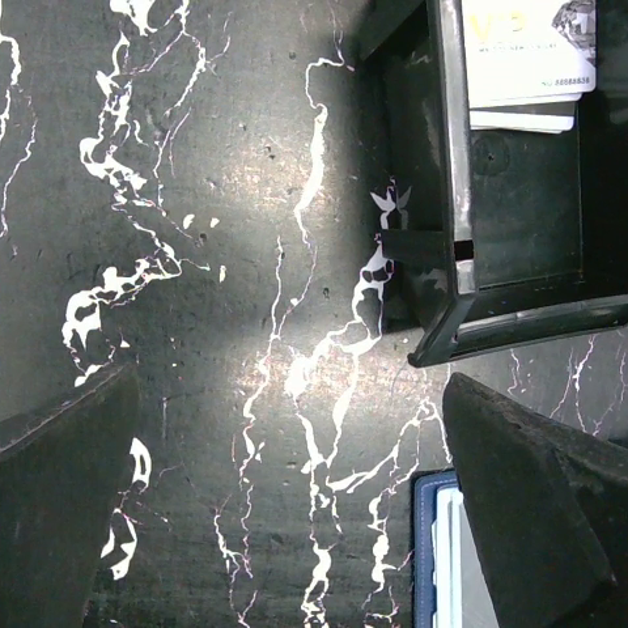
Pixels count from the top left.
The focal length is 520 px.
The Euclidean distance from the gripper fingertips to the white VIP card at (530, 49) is 7.7 in.
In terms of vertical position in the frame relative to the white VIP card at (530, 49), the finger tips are further down.
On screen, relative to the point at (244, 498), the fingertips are higher.
